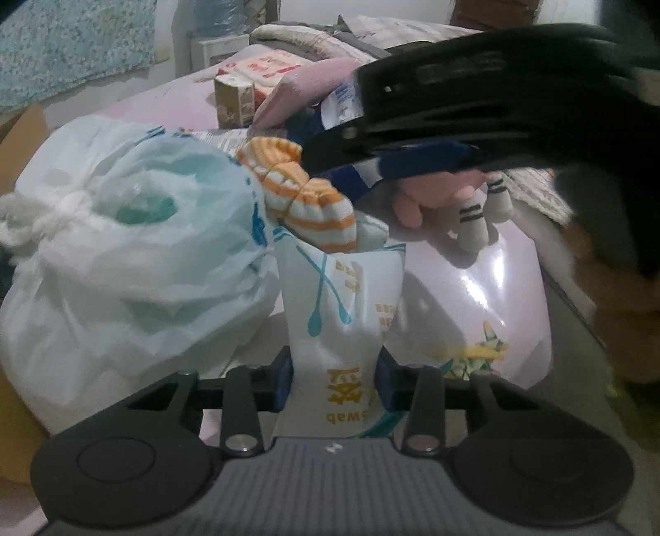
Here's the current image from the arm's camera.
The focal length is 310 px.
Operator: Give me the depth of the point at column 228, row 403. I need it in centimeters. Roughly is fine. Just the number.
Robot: 8
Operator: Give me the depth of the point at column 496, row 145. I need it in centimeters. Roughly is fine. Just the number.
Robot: 12
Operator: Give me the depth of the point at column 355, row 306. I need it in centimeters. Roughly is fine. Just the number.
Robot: 12
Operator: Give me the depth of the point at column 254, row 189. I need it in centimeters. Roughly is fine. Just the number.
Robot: 15
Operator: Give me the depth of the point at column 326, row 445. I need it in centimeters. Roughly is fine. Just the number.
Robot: 6
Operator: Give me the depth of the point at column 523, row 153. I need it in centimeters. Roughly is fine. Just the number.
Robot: 12
